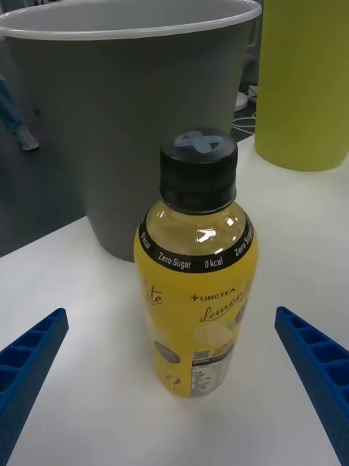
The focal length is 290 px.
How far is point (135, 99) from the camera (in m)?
0.188
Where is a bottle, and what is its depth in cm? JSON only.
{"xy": [196, 291], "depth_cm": 12.4}
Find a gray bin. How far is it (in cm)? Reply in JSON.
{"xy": [123, 110], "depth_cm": 19.3}
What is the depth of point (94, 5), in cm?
29.4
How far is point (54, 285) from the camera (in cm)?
31.9
